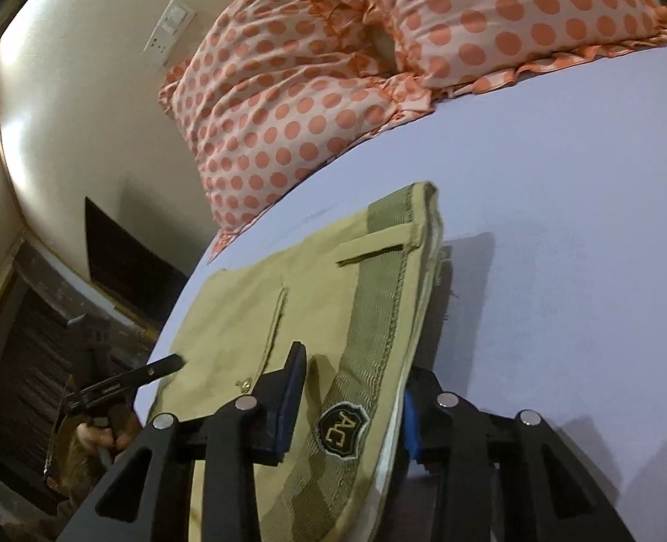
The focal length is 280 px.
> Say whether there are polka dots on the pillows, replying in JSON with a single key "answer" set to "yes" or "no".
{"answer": "yes"}
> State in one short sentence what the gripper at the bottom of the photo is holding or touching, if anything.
Its jaws are closing around the edge of a khaki fabric item with a dark badge.
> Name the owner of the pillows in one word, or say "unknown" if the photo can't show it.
Unknown
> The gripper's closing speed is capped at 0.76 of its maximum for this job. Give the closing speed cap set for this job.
0.76 of maximum speed
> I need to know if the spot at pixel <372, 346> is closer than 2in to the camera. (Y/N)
N
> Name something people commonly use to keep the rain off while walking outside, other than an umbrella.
A raincoat
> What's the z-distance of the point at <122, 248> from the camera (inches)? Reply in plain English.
Roughly 31.7in.
